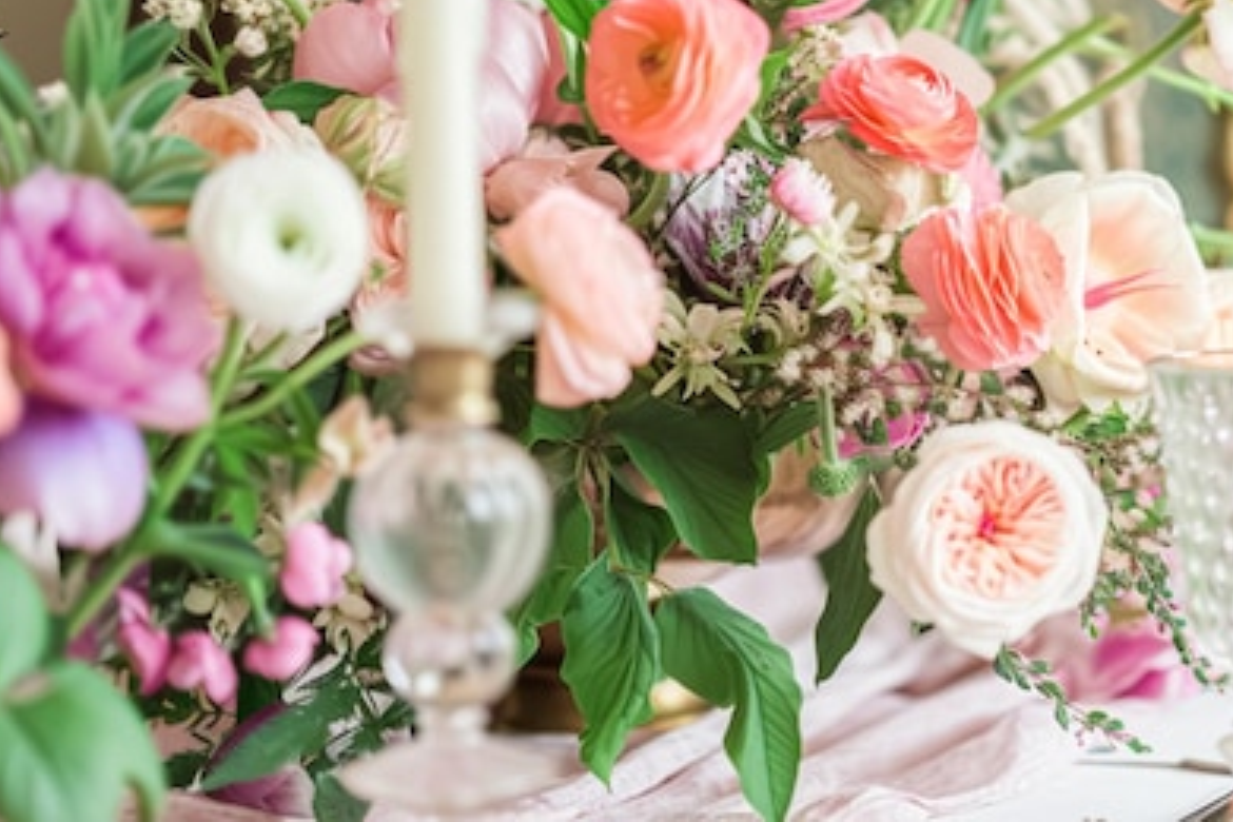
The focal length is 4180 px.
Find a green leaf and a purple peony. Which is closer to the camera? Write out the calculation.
Green leaf: at (608, 662), depth ≈ 144.6 cm
Purple peony: at (96, 298), depth ≈ 118.8 cm
Compare the depths: 118.8 < 144.6
Closer: purple peony
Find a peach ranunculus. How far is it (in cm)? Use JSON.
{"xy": [987, 535], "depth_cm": 144.0}
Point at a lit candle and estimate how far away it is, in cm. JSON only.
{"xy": [441, 67], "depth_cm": 117.6}
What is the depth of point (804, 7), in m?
1.479
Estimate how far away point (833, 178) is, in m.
1.479
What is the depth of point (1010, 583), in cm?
142.9
